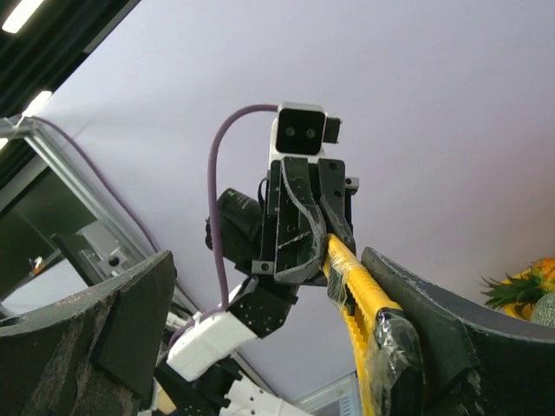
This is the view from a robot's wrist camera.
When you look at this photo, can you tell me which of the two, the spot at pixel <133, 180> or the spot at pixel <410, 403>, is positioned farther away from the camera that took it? I'd go with the spot at pixel <133, 180>.
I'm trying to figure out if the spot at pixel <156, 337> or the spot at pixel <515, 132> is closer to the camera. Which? It looks like the spot at pixel <156, 337> is nearer.
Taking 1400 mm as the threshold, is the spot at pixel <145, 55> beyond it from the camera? no
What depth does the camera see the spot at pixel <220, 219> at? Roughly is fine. Close to 352 mm.
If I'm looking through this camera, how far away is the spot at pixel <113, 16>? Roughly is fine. It's 2779 mm away.
